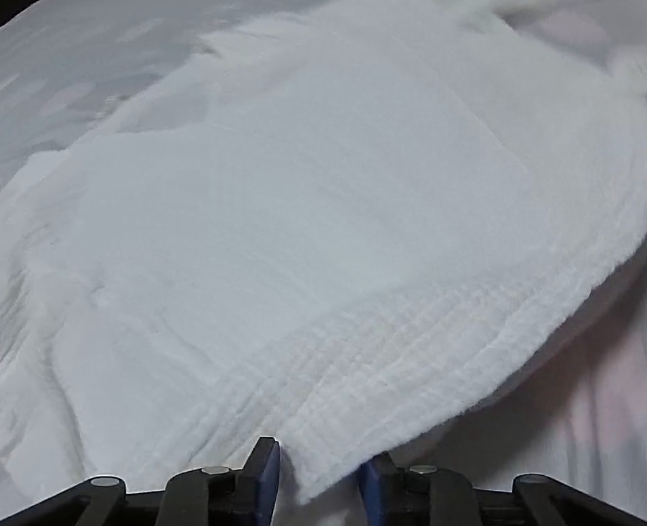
What's the depth of the white crinkled garment @ (290,229) in this frame in cm? Leave out the unit. If something is missing from the image, reply "missing".
Answer:
27.4
What distance separates the surface at (53,227) from the camera in cm? Leave out the unit.
Answer:
31.6
Distance of the surface at (581,94) relative to the surface at (280,192) in cm? Leave out the unit.
Answer:
22.3
